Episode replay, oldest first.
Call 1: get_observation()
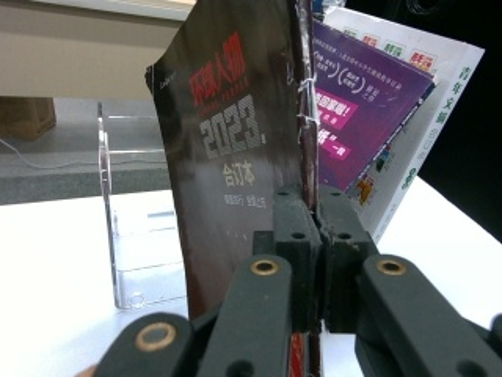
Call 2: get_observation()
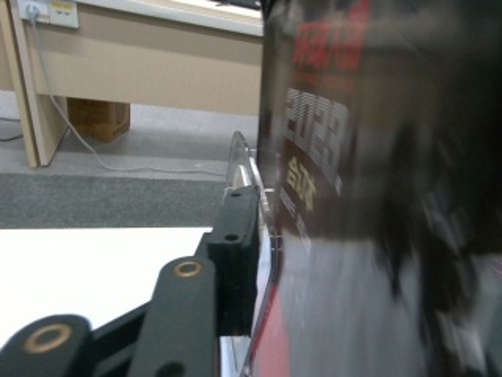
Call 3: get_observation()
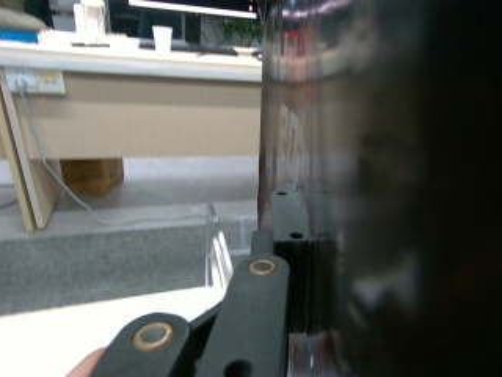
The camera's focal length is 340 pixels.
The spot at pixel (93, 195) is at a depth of 178.9 cm.
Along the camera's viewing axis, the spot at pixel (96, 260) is 137.6 cm out.
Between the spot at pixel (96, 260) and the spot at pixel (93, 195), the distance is 51.7 cm.
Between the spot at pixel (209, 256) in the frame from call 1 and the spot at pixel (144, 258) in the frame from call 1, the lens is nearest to the spot at pixel (209, 256) in the frame from call 1.
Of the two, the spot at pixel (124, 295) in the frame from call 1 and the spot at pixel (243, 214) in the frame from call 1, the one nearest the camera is the spot at pixel (243, 214) in the frame from call 1.
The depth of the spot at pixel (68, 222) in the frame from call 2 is 127.2 cm.
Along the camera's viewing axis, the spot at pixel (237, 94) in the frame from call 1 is 16.4 cm out.
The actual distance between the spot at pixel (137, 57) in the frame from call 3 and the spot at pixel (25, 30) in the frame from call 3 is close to 39.2 cm.
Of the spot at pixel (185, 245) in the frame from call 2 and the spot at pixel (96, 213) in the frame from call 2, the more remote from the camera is the spot at pixel (96, 213) in the frame from call 2.
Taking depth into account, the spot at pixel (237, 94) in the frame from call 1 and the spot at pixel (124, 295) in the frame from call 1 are 25.4 cm apart.
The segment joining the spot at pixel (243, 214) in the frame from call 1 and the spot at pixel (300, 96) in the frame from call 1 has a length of 9.5 cm.
